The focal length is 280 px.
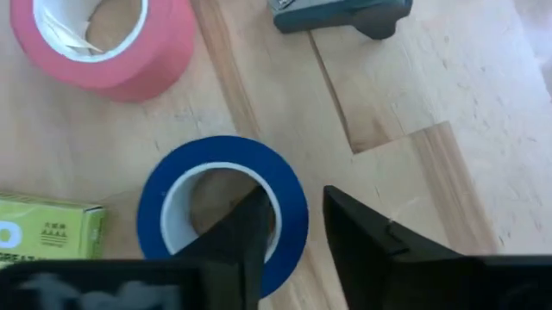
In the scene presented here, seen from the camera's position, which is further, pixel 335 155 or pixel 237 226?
pixel 335 155

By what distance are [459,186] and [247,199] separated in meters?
0.094

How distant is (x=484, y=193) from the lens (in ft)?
0.396

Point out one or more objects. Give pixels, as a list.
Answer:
- blue tape (222, 211)

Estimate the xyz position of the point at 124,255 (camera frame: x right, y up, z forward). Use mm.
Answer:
(-67, -45, 125)

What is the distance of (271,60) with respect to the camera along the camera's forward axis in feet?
0.407

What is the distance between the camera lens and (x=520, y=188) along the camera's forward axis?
121 mm

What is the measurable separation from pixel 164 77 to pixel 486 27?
140 mm

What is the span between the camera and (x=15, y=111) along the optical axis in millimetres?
127

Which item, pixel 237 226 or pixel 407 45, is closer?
pixel 237 226

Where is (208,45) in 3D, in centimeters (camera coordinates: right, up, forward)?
(-3.0, 4.9, 12.5)

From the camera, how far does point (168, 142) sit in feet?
0.410

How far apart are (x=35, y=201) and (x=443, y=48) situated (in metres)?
0.186

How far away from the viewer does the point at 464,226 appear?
0.121 m

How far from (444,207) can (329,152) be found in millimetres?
56

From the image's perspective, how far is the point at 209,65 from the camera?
125 mm

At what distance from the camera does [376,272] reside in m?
0.064
